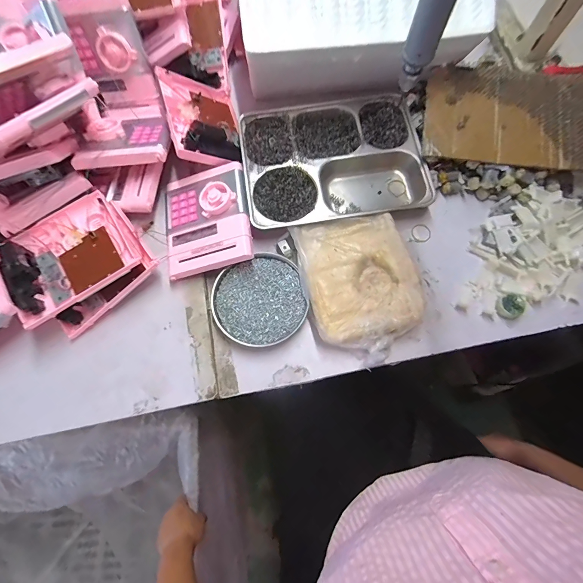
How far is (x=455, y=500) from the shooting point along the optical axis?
29.5cm

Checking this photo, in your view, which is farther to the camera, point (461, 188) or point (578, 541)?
point (461, 188)

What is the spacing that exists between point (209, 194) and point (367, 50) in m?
0.307

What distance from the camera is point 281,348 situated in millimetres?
461

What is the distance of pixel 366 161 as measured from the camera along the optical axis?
535 millimetres

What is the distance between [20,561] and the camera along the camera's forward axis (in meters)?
0.867

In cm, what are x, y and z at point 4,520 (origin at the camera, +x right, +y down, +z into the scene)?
(-74.7, 59.6, 83.4)

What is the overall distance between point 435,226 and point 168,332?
17.22 inches

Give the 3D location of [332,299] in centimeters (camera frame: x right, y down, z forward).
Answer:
(5.6, 1.0, 44.4)

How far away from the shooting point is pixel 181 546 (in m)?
0.478

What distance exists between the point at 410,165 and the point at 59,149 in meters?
0.527

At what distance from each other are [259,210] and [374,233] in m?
0.176

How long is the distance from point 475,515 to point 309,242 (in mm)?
353

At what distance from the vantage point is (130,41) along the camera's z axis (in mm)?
490

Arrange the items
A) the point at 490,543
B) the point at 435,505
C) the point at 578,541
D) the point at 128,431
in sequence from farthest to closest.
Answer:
1. the point at 128,431
2. the point at 435,505
3. the point at 490,543
4. the point at 578,541

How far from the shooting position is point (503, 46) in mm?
620

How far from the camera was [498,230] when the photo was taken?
0.482 meters

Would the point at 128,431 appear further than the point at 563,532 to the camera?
Yes

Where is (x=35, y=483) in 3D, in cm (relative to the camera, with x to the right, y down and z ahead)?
(-53.2, 39.8, 66.6)

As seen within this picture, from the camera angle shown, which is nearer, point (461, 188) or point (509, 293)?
point (509, 293)

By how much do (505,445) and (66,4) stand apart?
3.282 ft

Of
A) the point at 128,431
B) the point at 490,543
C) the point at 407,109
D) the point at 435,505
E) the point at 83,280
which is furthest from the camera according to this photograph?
the point at 128,431

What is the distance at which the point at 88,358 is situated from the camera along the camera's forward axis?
461 mm
